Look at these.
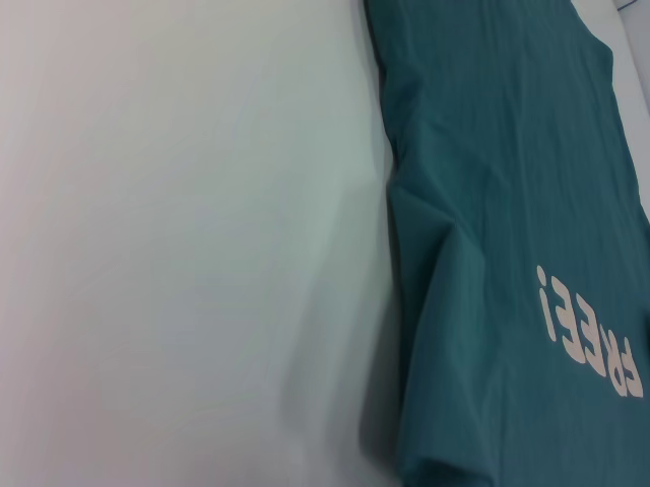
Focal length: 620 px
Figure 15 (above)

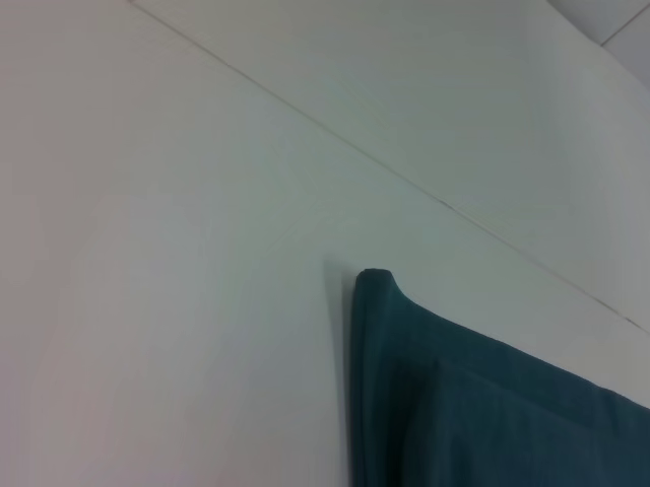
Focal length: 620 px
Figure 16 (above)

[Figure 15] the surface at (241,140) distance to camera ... 20.7 cm
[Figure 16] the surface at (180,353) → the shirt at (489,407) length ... 14.3 cm
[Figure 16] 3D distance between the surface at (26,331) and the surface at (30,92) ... 9.4 cm
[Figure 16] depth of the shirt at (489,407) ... 27.1 cm
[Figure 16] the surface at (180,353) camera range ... 19.9 cm
